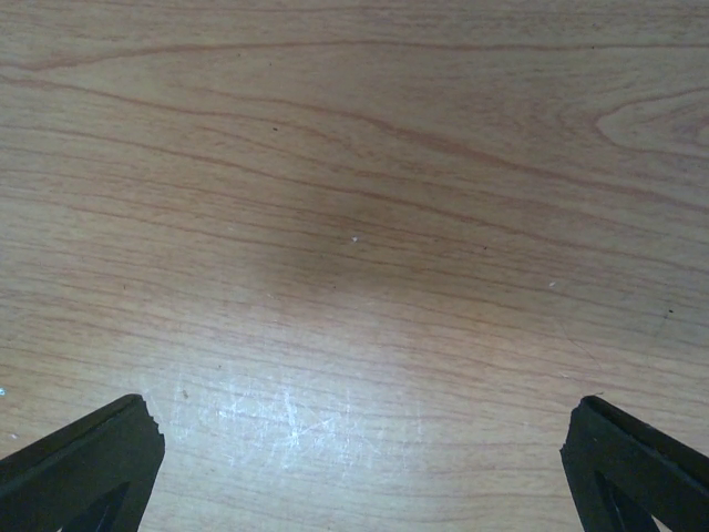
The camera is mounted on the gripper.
Checking point x=425, y=67 against point x=239, y=389, the one with less depth is point x=425, y=67.
The 3D distance between point x=425, y=67 and point x=22, y=68 comes to 12.2 cm.
By my estimate, point x=639, y=187 is 11.9 cm from the camera.
By my estimate, point x=22, y=68 is 13.2 cm from the camera.
The distance of point x=283, y=319 from point x=639, y=187 is about 11.0 cm.
Point x=239, y=389 and point x=406, y=152 sit about 9.1 cm from each other.
